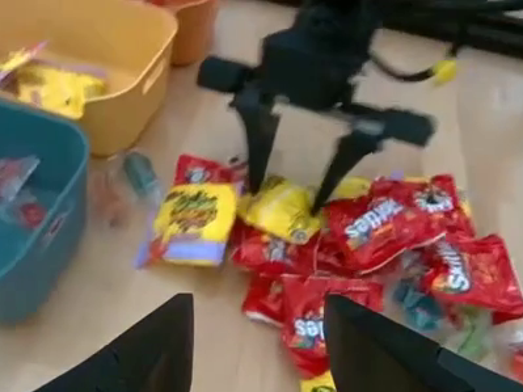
With y growing downward, would a filter keeping objects whose y is smaller than the y of the red packet @ [468, 277] keep the yellow packet @ [273, 211]?
yes
If a plate must go to the left of both the red packet @ [468, 277] and the yellow packet @ [273, 211] in the image, which one must it go beside, the red packet @ [468, 277] or the yellow packet @ [273, 211]?
the yellow packet
Rotate this image 180 degrees: would the yellow packet @ [273, 211] then appear lower than the red packet @ [468, 277]?
yes
A bar sliding in from the left side of the image would reach which one last, the red packet @ [468, 277] or the yellow packet @ [273, 211]?
the red packet
